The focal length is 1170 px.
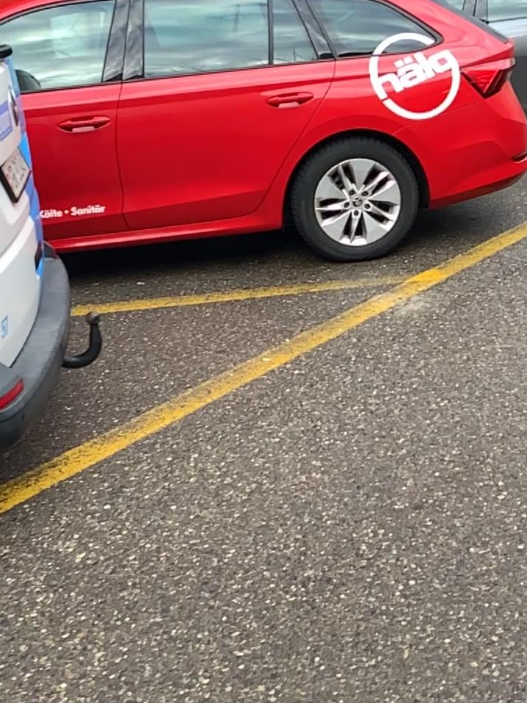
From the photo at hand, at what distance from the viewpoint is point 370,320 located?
4.90 m

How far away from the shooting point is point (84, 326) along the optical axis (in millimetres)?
5061

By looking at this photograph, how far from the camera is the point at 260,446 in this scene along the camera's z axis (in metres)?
3.79

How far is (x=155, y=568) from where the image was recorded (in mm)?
3137

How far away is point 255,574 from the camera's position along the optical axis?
3.06m

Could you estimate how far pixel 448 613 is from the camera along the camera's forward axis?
9.20 feet

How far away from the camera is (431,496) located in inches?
133
